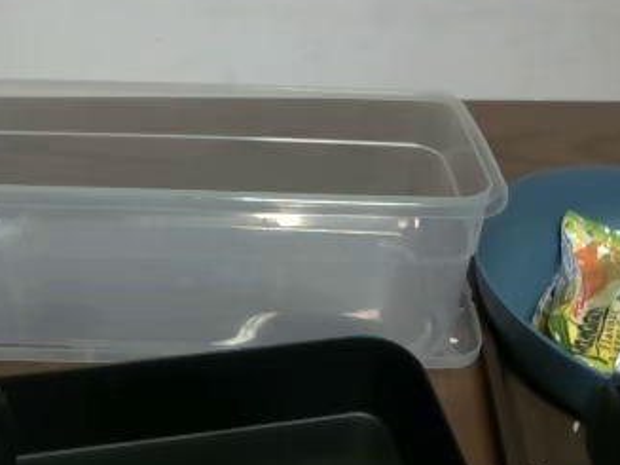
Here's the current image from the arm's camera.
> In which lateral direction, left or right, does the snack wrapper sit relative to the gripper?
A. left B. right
B
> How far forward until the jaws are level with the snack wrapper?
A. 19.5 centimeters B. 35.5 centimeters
A
